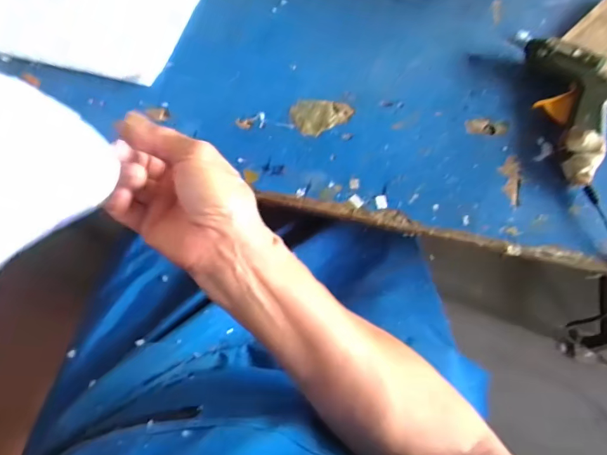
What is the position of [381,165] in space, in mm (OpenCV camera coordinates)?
(71, -56, 383)

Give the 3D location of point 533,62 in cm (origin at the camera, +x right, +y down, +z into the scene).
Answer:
(22.3, -16.1, 39.9)

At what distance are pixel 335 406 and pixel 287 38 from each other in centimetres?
36.3

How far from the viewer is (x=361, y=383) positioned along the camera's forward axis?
0.258 m

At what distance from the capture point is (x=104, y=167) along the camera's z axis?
0.775 feet

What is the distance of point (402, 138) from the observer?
0.393 meters

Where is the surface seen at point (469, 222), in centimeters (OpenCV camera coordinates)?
(14.4, -0.5, 35.9)

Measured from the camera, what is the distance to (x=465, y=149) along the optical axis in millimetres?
389

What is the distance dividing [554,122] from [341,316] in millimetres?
275

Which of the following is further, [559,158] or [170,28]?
[170,28]

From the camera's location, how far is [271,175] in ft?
1.265

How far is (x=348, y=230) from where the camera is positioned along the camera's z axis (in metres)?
0.456

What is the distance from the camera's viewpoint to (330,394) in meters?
0.267

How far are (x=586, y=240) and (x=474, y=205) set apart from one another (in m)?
0.098

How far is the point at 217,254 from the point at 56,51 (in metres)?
0.346

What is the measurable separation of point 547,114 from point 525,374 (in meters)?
0.868

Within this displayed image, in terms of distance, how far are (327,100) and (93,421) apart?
0.338 metres

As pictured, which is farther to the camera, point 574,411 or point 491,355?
point 491,355

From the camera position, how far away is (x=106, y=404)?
0.347 m

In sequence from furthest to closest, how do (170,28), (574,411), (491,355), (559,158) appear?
(491,355), (574,411), (170,28), (559,158)

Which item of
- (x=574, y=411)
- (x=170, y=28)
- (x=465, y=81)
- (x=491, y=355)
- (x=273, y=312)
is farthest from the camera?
(x=491, y=355)

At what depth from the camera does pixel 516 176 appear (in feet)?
1.228

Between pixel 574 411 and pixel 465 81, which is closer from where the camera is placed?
pixel 465 81
